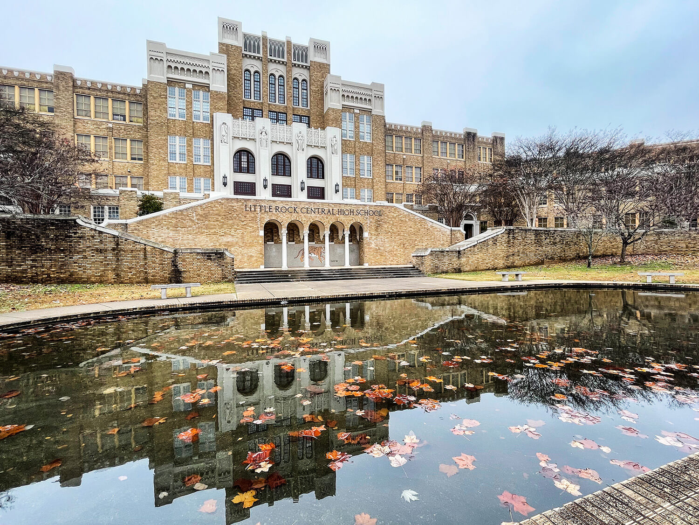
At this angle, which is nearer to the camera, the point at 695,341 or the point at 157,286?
the point at 695,341

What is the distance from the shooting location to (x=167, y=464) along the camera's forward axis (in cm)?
286

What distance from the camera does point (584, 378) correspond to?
15.2 ft

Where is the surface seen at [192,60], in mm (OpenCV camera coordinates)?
(-14283, -18282, 31375)

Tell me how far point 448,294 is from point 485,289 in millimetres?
1827

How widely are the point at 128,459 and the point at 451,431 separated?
9.42 ft

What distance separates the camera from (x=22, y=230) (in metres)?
14.4

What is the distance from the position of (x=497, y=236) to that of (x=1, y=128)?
92.2ft

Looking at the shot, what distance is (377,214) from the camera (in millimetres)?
27078

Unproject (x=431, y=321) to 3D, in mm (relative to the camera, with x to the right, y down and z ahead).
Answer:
(2007, 1452, 8477)

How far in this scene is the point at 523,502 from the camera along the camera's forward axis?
92.2 inches

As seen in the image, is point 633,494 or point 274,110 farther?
point 274,110

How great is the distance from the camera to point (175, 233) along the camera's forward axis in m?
21.9

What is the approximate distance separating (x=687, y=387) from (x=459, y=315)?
17.0 ft

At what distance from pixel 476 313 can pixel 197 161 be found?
29829 mm

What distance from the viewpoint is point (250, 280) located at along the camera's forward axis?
1939cm

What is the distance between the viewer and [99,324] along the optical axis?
8578 mm

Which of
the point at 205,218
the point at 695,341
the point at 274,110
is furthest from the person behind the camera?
the point at 274,110

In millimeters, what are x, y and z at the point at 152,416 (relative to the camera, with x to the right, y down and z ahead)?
(-2070, 1622, 3633)

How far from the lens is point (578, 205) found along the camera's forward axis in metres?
30.2

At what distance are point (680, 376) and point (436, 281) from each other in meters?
13.6

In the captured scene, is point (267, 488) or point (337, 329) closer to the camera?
point (267, 488)

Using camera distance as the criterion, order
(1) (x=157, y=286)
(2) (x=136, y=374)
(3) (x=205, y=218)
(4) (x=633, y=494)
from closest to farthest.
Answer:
(4) (x=633, y=494) → (2) (x=136, y=374) → (1) (x=157, y=286) → (3) (x=205, y=218)
